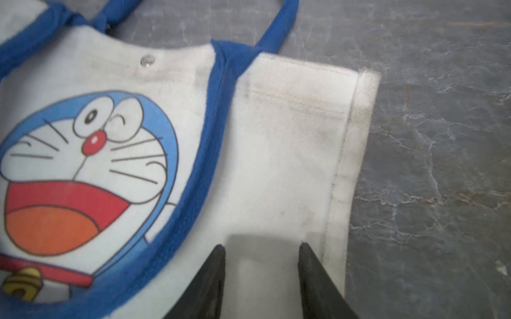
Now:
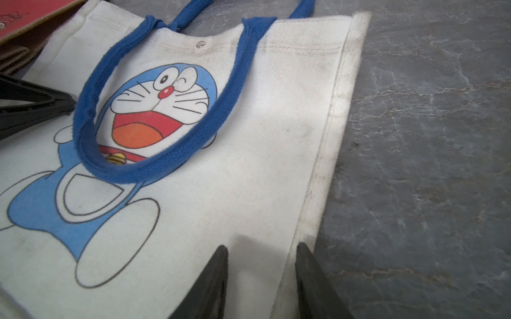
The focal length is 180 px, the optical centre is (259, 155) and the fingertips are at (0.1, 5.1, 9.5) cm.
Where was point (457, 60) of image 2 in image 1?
[428, 151]
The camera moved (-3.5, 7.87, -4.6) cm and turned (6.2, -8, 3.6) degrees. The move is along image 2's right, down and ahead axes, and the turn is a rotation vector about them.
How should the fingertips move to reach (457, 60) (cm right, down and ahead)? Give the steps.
In image 1: (428, 151)
Lens distortion: small
With the camera's turn undone = (428, 151) rotated by (-6.2, 8, -3.6) degrees = (483, 158)
Disparity in y = 158 - 60 = 98 px
Pixels from centre = 158 - 155 = 3 px
Depth = (focal length * move down - pixels from centre * move ahead) / disparity = (180 * 7.87 - 3 * (-4.6)) / 98 = (1416.6 - (-13.8)) / 98 = 1430.4 / 98 = 14.6 cm
Right of the camera ~ 16.1 cm
Down from the camera ~ -7.2 cm
From the fingertips = (right, down, depth) - fingertips = (16.1, -7.2, 14.6) - (0.1, 5.1, 9.5) = (16.0, -12.3, 5.1) cm
Between the fingers? no
